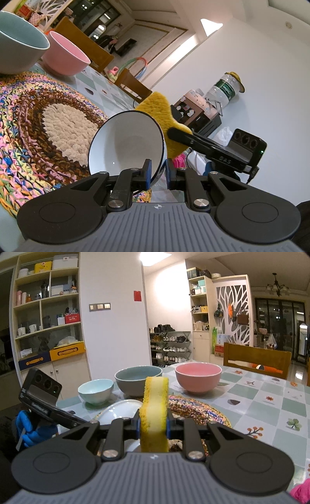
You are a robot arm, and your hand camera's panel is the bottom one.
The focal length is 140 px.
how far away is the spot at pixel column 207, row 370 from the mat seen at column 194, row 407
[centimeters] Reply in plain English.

From the mat seen at column 194, row 407 to the spot at pixel column 207, row 370 it is 19.0 centimeters.

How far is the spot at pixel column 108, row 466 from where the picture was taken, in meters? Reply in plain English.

The distance between the lens and the spot at pixel column 108, row 466 is 0.046 meters.

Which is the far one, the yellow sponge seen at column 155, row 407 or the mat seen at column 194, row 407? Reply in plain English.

Between the mat seen at column 194, row 407 and the yellow sponge seen at column 155, row 407, the one that lies farther from the camera is the mat.

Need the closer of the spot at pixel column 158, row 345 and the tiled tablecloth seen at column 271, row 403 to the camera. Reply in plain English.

Between the spot at pixel column 158, row 345 and the tiled tablecloth seen at column 271, row 403, the lens is nearest to the tiled tablecloth seen at column 271, row 403.

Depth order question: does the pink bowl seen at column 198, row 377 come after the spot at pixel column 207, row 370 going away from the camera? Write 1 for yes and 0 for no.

0

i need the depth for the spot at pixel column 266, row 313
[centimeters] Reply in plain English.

In camera coordinates, the spot at pixel column 266, row 313 has a depth of 344.5 centimeters.

